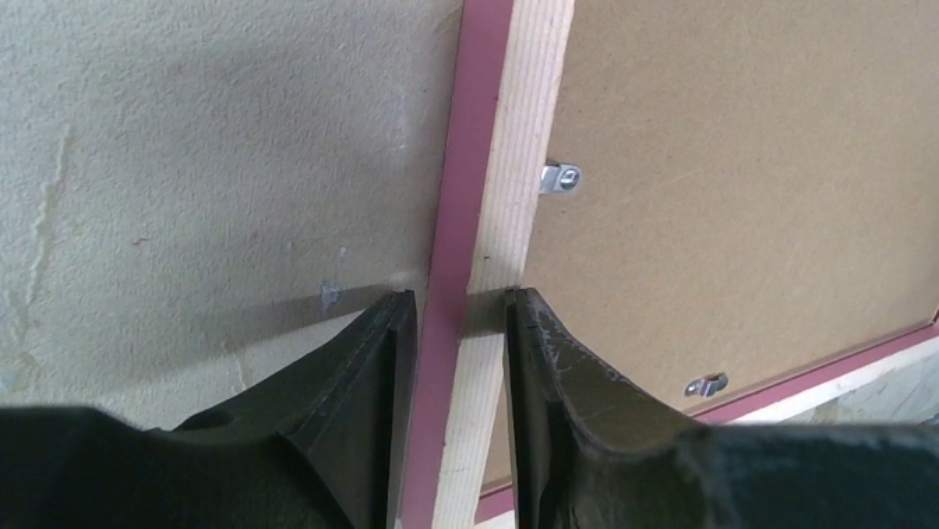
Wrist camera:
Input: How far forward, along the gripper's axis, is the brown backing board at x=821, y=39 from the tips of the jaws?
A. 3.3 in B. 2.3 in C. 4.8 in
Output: A
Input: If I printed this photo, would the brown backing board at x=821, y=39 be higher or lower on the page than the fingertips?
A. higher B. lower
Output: A
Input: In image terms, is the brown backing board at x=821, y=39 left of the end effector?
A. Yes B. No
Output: B
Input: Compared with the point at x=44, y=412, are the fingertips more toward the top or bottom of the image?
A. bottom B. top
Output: B
